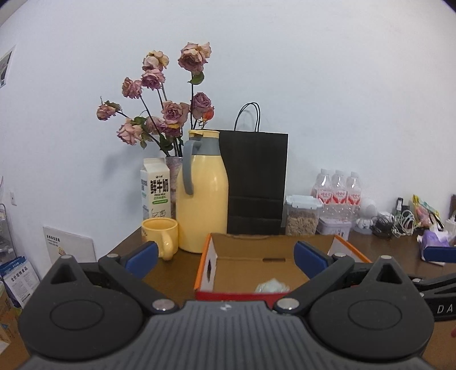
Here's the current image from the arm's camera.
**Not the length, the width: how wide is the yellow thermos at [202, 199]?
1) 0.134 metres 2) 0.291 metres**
1

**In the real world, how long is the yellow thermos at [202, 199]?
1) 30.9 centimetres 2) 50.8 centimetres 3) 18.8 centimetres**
1

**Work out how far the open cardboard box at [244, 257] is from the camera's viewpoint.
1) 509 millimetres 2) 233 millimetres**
1

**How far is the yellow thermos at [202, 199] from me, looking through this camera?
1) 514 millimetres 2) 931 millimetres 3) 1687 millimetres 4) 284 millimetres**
1

